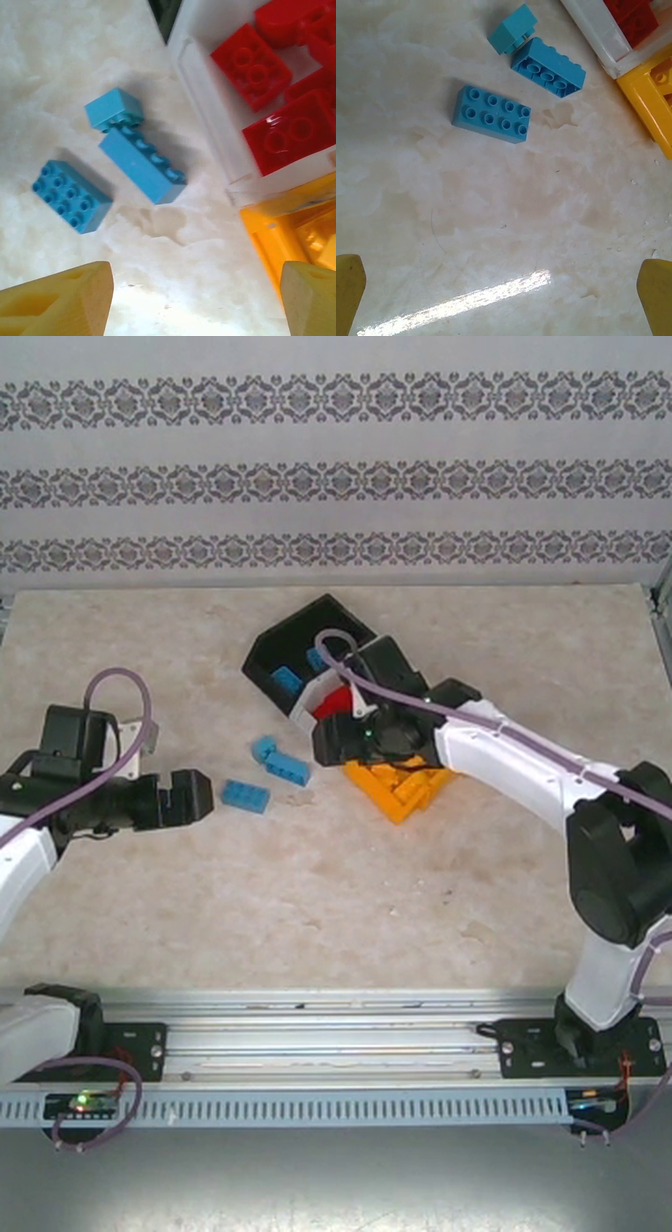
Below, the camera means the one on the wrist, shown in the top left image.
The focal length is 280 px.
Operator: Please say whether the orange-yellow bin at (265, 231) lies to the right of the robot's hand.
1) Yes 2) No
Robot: 1)
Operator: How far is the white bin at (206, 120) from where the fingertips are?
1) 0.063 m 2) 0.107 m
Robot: 2)
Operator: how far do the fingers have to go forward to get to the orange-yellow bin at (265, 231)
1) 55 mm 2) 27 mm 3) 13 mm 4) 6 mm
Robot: 1)
